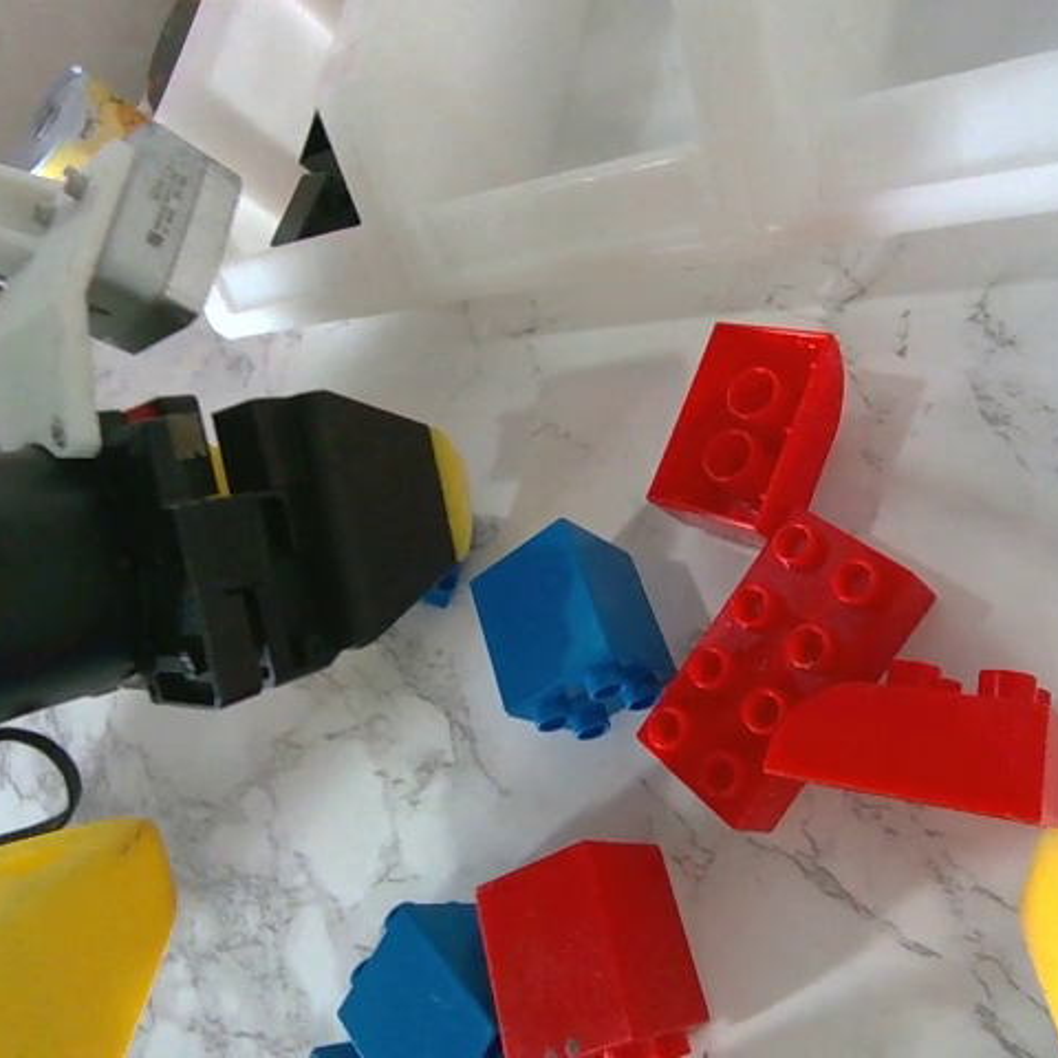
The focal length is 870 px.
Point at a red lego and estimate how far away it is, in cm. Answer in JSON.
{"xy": [596, 979], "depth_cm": 16.9}
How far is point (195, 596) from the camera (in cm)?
17.1
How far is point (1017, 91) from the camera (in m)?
0.16
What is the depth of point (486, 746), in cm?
24.3
